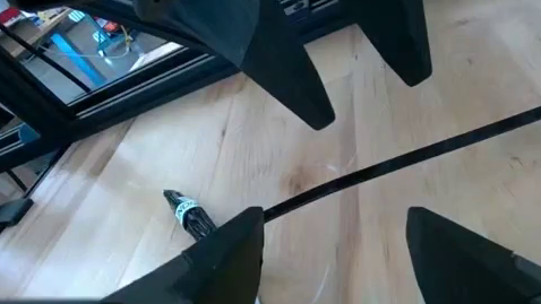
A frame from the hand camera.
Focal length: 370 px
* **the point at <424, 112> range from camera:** 17.6 cm
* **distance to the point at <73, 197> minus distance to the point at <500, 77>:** 15.6 cm
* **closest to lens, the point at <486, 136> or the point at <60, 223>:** the point at <486, 136>
